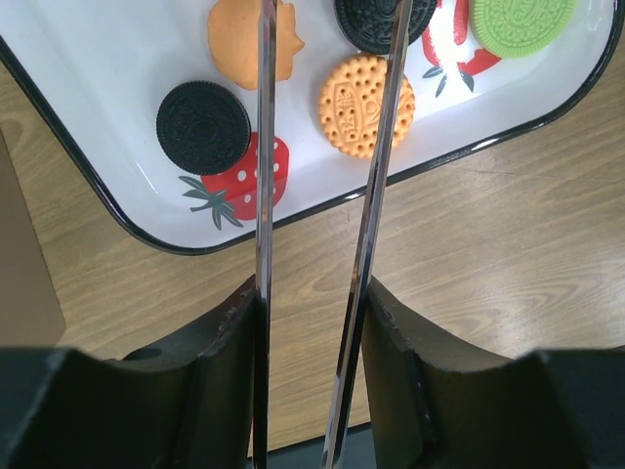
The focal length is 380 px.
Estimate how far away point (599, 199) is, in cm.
22.9
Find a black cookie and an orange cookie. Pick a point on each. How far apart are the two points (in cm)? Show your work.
Black cookie: at (202, 122), depth ≈ 18.7 cm
Orange cookie: at (350, 102), depth ≈ 18.5 cm
Gap across the image ≈ 7.3 cm
Depth gap = 18.7 − 18.5 = 0.2 cm
Straight-line distance = √(gap across the image² + depth gap²) = √(7.3² + 0.2²) = 7.3 cm
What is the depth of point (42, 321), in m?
0.239
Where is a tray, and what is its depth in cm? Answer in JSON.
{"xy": [96, 63], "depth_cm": 18.4}
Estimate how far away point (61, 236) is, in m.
0.230
